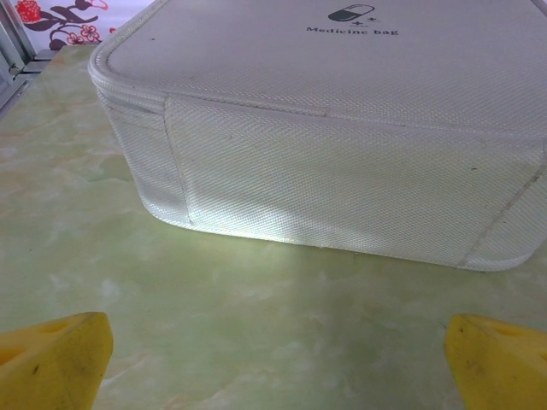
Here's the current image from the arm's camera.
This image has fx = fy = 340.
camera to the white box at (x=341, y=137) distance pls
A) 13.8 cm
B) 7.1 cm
A
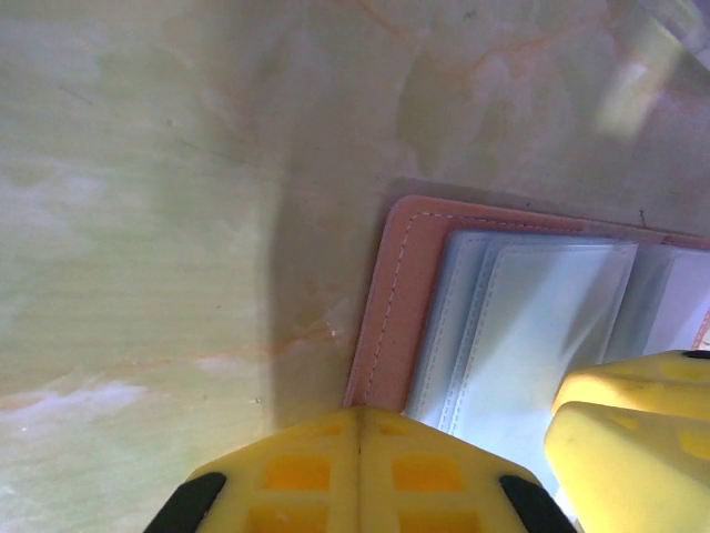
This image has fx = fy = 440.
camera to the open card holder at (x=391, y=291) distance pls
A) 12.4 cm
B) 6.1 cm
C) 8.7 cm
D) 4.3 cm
C
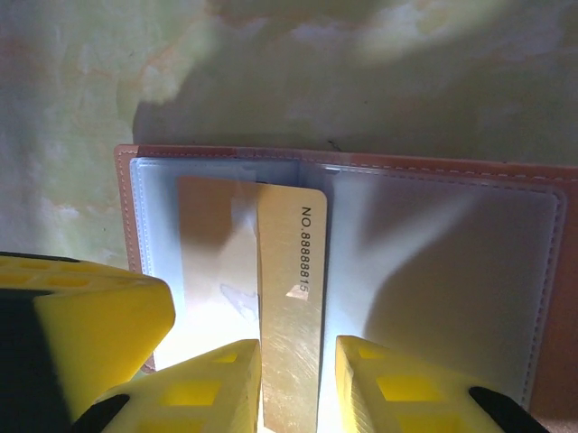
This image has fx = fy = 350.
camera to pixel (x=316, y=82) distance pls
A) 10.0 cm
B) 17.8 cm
A
